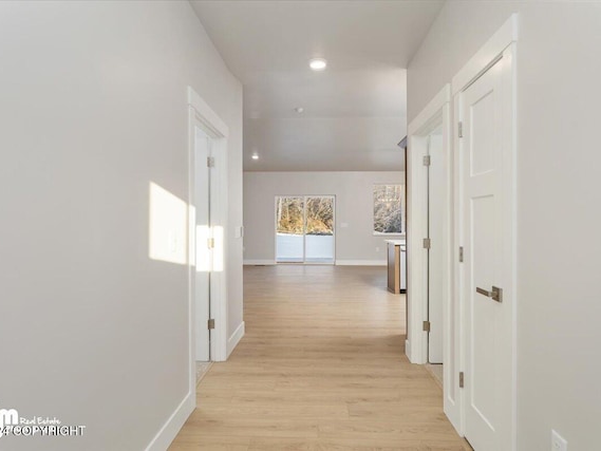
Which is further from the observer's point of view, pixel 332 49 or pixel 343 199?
pixel 343 199

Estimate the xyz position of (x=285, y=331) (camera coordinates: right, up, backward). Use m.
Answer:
(-0.17, -1.20, -4.52)

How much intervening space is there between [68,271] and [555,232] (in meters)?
1.64

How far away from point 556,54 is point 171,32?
1.91 meters

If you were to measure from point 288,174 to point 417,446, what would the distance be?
9.60 m

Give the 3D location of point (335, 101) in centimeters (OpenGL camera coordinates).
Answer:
(45, 160, -516)

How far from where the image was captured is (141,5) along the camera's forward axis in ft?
6.09

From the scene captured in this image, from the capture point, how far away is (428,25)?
2.86 metres

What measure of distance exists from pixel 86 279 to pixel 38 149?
48cm

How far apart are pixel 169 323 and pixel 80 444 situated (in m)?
0.88

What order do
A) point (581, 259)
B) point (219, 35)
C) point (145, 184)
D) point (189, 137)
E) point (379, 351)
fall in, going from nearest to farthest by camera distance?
point (581, 259) → point (145, 184) → point (189, 137) → point (219, 35) → point (379, 351)

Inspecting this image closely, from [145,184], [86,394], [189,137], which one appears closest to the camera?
[86,394]

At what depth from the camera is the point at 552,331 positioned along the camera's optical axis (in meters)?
1.38

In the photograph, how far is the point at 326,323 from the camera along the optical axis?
16.0 ft

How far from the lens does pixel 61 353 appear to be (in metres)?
1.30

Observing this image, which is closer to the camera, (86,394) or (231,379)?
(86,394)

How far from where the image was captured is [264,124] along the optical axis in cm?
686

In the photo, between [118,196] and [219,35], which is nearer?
[118,196]

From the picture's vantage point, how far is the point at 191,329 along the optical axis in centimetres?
260

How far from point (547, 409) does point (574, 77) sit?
1.14 metres

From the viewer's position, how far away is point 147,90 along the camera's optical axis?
75.6 inches

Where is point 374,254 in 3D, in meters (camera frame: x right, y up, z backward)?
(2.10, -0.81, -11.29)

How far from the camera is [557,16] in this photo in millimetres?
1341
